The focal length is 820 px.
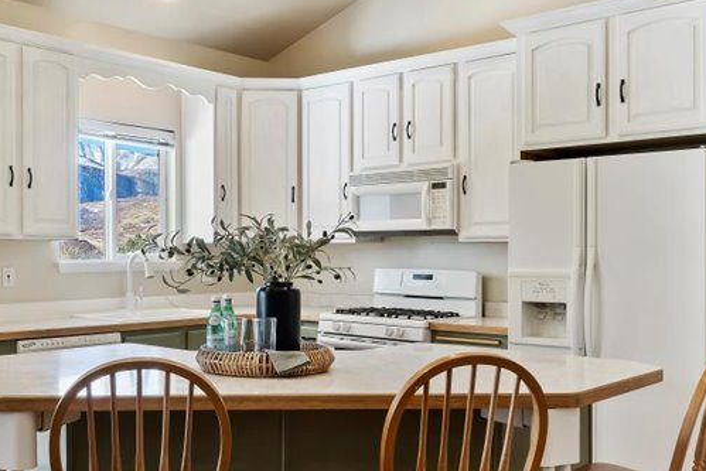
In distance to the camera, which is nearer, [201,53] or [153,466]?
[153,466]

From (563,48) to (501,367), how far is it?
2.57m

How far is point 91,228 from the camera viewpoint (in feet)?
16.2

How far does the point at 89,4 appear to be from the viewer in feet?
15.6

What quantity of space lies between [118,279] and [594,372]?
11.0 ft

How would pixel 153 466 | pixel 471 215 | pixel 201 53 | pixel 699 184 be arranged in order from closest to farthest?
pixel 153 466 → pixel 699 184 → pixel 471 215 → pixel 201 53

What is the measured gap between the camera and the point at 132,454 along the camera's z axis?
7.42ft

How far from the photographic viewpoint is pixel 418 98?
4971 mm

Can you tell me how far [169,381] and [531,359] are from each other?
4.17 feet

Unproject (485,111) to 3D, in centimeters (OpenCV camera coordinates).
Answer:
(73, -69, 472)

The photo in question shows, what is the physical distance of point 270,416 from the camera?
2.25 m

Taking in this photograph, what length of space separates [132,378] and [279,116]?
3530 mm

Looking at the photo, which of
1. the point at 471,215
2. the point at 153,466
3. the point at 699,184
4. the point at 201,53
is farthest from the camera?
the point at 201,53

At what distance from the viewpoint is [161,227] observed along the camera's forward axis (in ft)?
17.5

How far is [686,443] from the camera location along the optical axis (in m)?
2.21

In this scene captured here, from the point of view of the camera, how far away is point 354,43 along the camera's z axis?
566 centimetres

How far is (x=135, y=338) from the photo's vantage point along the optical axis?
4541 mm

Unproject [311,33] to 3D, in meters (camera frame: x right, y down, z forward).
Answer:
(-0.31, -1.43, 5.87)

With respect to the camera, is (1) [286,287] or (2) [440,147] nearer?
(1) [286,287]

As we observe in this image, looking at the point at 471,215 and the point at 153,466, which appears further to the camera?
the point at 471,215

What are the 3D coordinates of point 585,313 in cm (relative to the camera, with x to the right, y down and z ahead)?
(103, 35, 381)

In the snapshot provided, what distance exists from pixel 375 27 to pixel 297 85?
0.65 m

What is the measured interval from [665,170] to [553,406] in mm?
1920
